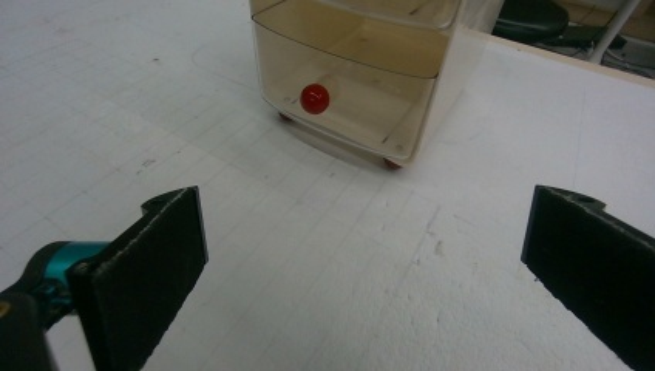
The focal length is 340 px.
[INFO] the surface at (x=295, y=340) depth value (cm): 15.8
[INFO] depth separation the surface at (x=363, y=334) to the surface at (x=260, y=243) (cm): 3.1
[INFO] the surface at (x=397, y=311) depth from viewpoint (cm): 16.9
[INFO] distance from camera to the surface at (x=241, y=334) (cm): 15.8
